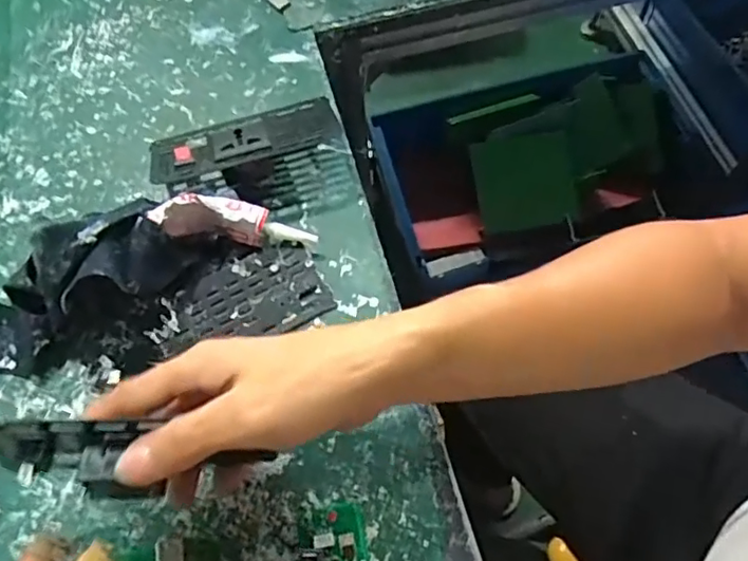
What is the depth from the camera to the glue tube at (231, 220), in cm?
39.8
